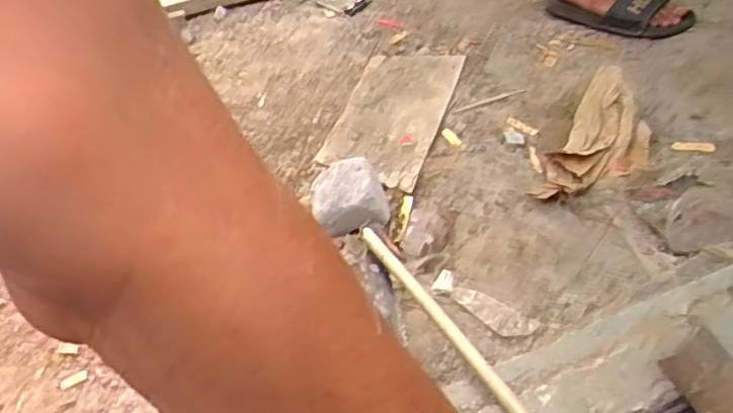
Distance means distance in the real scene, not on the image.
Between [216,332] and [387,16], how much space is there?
133.7cm

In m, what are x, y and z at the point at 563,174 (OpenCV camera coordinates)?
(0.283, -0.046, 0.967)

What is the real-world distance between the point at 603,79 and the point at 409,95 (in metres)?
0.317

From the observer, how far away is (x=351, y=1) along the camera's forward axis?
142.3 centimetres

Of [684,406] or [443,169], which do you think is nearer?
[684,406]

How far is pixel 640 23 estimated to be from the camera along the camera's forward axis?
120.7cm

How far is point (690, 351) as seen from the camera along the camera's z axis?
633 mm

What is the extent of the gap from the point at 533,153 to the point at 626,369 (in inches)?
16.45

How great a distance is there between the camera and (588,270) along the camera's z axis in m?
0.852

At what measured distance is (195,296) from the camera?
0.337ft

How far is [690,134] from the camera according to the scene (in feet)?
3.367

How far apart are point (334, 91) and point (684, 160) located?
58.6 cm

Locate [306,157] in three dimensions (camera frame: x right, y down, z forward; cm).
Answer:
(-9.7, -7.9, 108.9)

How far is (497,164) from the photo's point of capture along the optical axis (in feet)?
3.312

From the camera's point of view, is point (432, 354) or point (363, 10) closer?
point (432, 354)

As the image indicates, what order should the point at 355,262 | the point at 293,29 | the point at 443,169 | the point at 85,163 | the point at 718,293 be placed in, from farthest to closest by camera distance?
1. the point at 293,29
2. the point at 443,169
3. the point at 355,262
4. the point at 718,293
5. the point at 85,163

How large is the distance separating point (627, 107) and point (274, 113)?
584 millimetres

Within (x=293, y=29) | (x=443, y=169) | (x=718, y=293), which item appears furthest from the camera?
(x=293, y=29)

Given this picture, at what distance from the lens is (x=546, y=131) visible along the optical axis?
1043 millimetres

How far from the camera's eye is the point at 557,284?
2.744 feet

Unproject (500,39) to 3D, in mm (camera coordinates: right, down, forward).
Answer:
(251, -311, 1260)

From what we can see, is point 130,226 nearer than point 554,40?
Yes

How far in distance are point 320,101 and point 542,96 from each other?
381mm
